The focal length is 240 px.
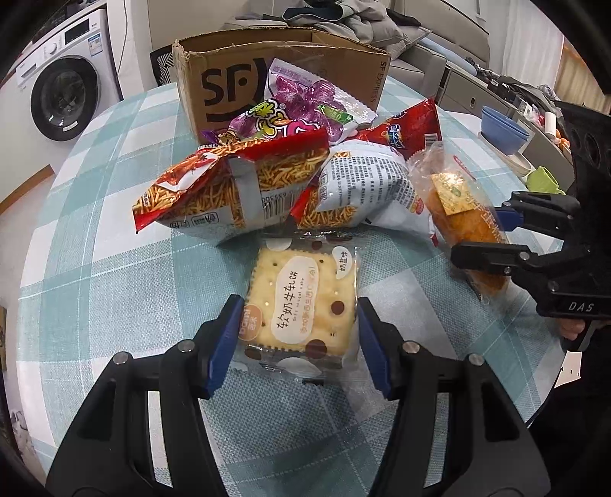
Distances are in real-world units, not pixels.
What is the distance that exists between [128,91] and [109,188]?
1.505 metres

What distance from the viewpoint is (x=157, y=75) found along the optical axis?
4.692ft

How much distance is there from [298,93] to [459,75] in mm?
1721

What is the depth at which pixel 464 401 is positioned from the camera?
0.047 meters

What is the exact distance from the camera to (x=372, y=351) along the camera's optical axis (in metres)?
0.083

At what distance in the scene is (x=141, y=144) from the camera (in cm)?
27.5

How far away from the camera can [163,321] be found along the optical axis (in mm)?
148

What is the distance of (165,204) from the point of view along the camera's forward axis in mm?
96

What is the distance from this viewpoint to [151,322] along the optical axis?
0.146 metres

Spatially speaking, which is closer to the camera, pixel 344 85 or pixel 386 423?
pixel 386 423

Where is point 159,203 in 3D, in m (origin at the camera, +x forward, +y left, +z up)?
(0.096, 0.066, 0.017)

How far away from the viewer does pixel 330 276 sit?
0.152m

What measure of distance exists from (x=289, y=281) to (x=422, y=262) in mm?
131

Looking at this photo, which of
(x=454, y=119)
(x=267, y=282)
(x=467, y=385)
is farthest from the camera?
(x=454, y=119)

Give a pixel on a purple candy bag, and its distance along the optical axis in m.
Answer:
(302, 111), 0.177 m

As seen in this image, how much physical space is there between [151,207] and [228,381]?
0.117 metres

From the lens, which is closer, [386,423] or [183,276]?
[386,423]

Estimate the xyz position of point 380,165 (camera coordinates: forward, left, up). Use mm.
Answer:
(150, -55, 51)
